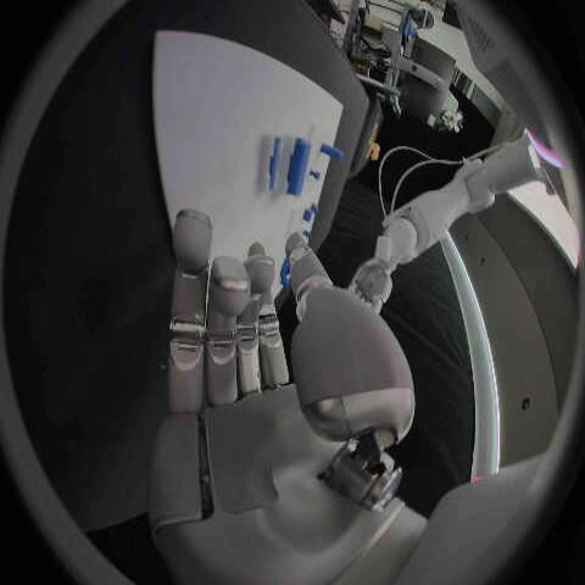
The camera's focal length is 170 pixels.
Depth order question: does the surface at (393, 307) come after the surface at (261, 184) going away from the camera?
yep

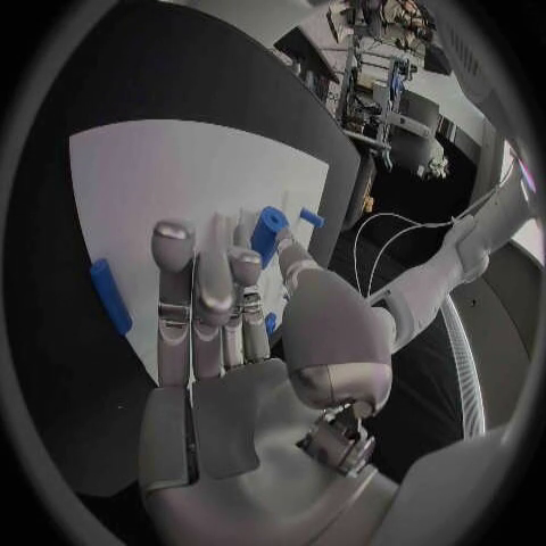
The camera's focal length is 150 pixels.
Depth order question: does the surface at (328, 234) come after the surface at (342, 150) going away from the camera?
yep

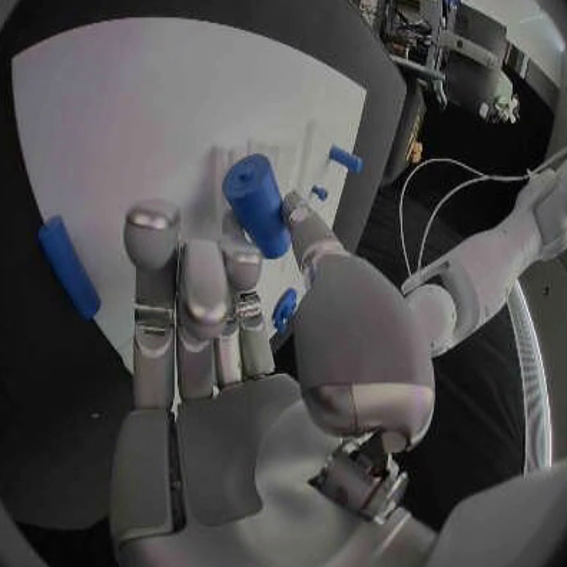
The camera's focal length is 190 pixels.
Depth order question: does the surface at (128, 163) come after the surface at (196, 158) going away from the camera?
nope

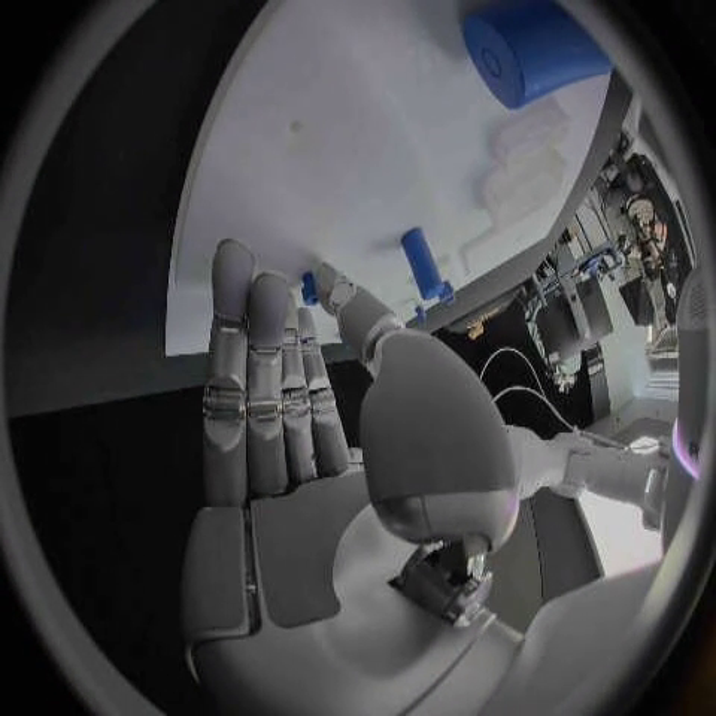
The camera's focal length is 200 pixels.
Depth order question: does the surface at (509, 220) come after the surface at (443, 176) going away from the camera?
yep

